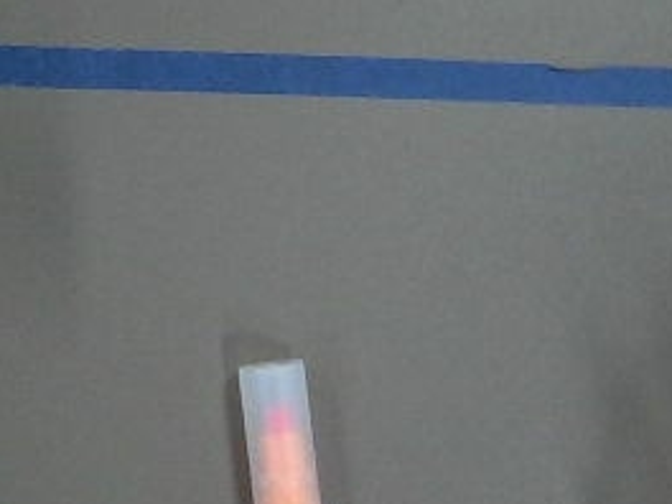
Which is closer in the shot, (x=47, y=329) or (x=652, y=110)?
(x=47, y=329)

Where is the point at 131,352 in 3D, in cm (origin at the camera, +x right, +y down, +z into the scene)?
(-4.9, 2.4, 28.0)

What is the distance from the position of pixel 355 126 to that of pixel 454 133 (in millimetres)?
25

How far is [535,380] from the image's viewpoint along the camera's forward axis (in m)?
0.30

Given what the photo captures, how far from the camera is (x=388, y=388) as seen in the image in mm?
292

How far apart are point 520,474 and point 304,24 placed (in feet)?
0.40

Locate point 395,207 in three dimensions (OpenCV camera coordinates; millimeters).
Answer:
(14, -11, 293)

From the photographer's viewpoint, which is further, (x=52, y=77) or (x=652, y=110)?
(x=652, y=110)

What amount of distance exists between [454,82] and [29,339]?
12.1 cm

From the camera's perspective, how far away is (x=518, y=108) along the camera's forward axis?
29.9 centimetres

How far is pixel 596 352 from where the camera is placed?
30.2 centimetres

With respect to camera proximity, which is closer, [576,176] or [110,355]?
[110,355]

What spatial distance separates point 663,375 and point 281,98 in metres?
0.12

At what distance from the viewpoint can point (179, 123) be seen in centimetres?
28.3

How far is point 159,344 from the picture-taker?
28.1 centimetres

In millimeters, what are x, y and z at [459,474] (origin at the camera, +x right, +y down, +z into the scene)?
(29, 53, 295)

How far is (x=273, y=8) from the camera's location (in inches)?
11.32

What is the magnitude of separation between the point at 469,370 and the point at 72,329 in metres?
0.10

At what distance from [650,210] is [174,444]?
13.0cm

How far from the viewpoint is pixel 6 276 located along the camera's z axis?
274 mm

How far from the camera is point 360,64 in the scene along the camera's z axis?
0.29 metres
